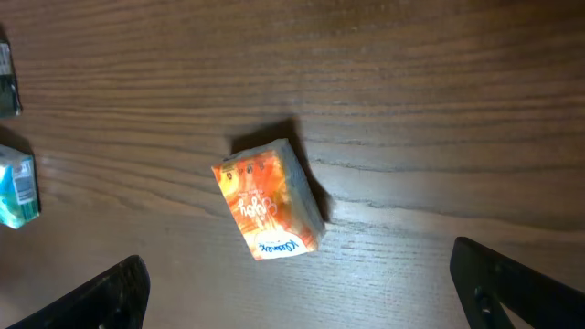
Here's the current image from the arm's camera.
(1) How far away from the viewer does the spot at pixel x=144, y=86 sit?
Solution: roughly 8.6 inches
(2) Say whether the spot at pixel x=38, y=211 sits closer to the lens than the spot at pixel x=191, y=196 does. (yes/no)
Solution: no
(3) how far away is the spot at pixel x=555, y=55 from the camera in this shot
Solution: roughly 5.6 inches
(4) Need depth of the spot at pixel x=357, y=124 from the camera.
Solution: roughly 7.1 inches
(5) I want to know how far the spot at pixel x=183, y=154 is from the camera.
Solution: roughly 9.1 inches
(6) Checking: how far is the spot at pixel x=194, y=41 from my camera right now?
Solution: roughly 7.7 inches
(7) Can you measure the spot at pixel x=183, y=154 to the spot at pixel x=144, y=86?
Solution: roughly 2.3 inches
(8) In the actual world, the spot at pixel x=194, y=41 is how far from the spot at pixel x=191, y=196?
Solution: roughly 4.7 inches
